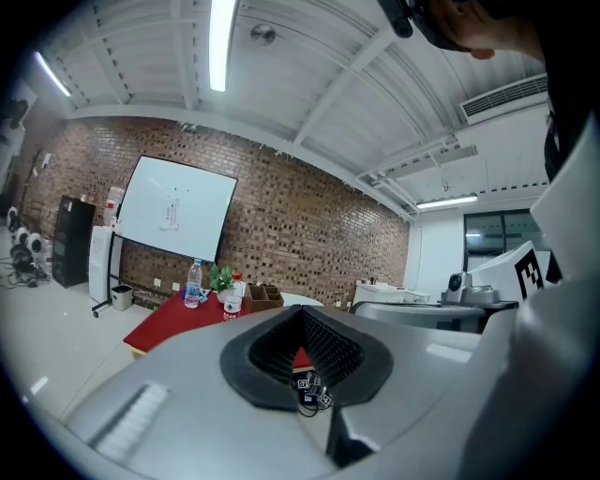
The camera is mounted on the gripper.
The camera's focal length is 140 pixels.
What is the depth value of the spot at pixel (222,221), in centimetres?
131.6 centimetres or so.
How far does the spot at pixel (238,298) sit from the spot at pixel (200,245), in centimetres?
Approximately 105.4 centimetres.
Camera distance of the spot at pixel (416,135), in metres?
Around 1.185 metres.
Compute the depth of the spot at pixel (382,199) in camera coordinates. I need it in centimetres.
266.5 centimetres, roughly.
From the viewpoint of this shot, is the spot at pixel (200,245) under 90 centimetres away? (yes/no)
No.
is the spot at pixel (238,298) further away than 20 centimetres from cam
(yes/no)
Yes.
